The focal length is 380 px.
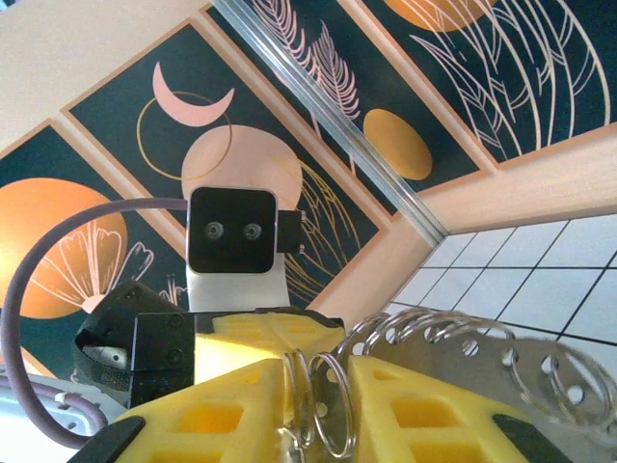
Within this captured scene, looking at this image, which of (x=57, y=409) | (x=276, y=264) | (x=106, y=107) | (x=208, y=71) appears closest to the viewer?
(x=276, y=264)

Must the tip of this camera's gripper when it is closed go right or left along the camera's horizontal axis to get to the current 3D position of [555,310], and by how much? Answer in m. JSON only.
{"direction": "right", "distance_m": 0.288}

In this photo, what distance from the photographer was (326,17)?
0.66m

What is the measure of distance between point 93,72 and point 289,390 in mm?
852

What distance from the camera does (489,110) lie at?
55.3cm

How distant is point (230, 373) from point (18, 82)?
2.882ft

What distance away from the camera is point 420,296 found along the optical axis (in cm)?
71.8

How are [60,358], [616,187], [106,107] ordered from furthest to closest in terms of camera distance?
[106,107]
[60,358]
[616,187]

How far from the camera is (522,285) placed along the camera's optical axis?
1.722 ft

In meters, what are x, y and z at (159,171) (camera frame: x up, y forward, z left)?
(0.129, 0.764, 0.299)

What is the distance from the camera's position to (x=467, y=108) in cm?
58.1

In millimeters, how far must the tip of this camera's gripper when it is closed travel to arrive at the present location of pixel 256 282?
102

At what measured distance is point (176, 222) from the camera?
76.4 centimetres

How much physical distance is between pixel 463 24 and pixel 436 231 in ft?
1.58

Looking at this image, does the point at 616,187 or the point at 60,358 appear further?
the point at 60,358

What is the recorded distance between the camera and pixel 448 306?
0.62m

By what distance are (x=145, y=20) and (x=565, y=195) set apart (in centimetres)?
84.2

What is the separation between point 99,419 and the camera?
272 millimetres

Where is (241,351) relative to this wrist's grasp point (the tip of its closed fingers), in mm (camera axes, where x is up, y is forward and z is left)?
(2, 14, 21)

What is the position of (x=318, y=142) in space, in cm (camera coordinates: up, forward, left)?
(20.8, 85.2, -2.3)

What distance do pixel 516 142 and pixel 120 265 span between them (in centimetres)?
71.8

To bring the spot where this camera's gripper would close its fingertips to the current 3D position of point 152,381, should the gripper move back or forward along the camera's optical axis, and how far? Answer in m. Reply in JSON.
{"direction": "forward", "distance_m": 0.065}

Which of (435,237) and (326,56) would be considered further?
(435,237)

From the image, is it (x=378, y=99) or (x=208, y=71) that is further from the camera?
(x=208, y=71)

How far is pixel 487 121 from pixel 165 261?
624 millimetres

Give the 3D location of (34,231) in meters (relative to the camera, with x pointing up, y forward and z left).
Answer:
(0.007, 0.697, 0.507)

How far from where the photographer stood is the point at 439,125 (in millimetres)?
652
